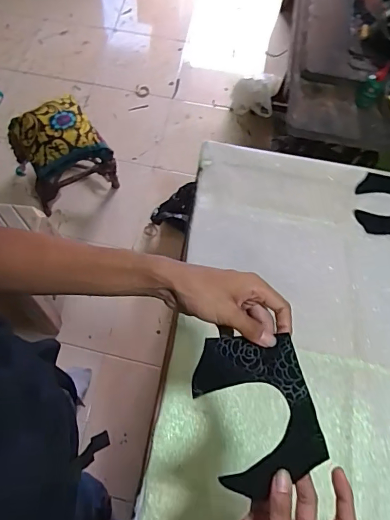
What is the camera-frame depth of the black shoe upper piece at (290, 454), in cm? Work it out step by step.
Opposite edges: (219, 328), (270, 488)
True span across the line of sight ≈ 16.9 cm
Apparent span = √((270 - 219)² + (488 - 328)²) = 168 px
Focal length ≈ 420 px
Distance = focal length · true span / apparent span = 420 · 16.9 / 168 = 42.2 cm
